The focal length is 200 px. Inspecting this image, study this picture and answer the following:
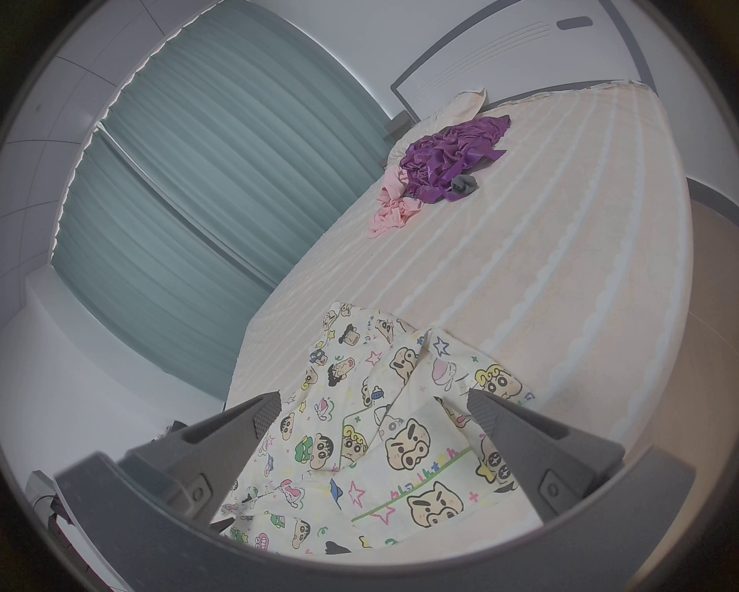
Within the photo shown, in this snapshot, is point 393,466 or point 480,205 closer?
point 393,466

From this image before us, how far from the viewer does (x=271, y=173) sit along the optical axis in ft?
4.21

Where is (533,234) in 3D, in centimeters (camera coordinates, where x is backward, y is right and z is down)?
(-22.6, 23.2, -8.6)

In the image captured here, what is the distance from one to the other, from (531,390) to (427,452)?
0.357ft

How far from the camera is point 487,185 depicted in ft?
1.19

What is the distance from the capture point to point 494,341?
0.20 metres

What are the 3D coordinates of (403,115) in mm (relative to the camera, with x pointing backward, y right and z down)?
(-1242, 275, -1443)

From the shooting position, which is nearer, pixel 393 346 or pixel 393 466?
pixel 393 466

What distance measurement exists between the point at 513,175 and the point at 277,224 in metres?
1.57

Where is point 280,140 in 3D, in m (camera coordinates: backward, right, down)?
(-1.200, -0.677, -1.176)

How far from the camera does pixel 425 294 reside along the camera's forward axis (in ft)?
1.03

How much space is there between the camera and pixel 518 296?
202mm

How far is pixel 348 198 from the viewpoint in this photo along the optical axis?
5.167ft

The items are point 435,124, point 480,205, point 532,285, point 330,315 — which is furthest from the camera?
point 435,124

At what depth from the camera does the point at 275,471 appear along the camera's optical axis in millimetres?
269

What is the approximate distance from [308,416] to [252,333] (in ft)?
3.09

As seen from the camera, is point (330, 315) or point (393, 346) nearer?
point (393, 346)

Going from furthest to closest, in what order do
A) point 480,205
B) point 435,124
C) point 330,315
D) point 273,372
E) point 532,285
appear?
1. point 435,124
2. point 273,372
3. point 330,315
4. point 480,205
5. point 532,285

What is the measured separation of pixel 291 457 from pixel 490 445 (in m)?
0.32

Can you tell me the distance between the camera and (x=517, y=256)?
0.23 metres

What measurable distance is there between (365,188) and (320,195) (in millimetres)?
395

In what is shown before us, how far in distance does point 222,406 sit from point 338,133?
325.1cm

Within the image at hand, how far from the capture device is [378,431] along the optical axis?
222 millimetres
